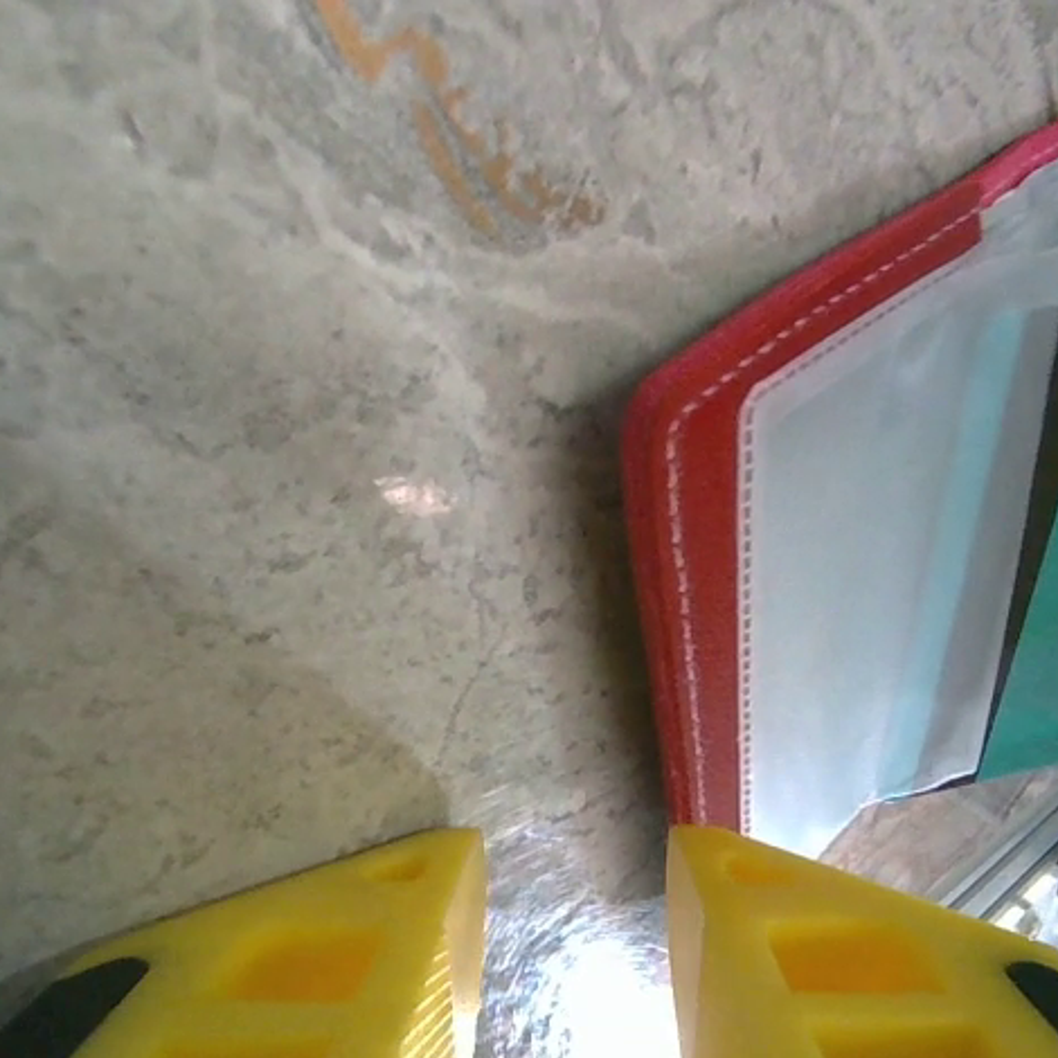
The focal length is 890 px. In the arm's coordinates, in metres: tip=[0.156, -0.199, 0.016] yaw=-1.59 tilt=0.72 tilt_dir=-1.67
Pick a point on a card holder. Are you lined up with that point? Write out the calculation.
Card holder: at (676, 563)
Where the gripper would land, going straight down: (524, 827)
Offset right in the image ≈ 0.010 m
Offset up in the image ≈ 0.034 m
Image right, in the arm's axes = (cos(yaw), sin(yaw)) = (cos(-1.59), sin(-1.59)) = (-0.019, -1.000)
Image up, in the arm's axes = (-sin(yaw), cos(yaw)) = (1.000, -0.019)
Move = offset right × image right + offset up × image up = 0.010 × (-0.019, -1.000) + 0.034 × (1.000, -0.019) = (0.034, -0.011) m
Target = tip + move = (0.156, -0.199) + (0.034, -0.011) = (0.190, -0.210) m
Length of the move = √(0.034² + (-0.011)²) = 0.036 m
Lined up (within 0.02 m)? 0.036 ≥ 0.02, so no
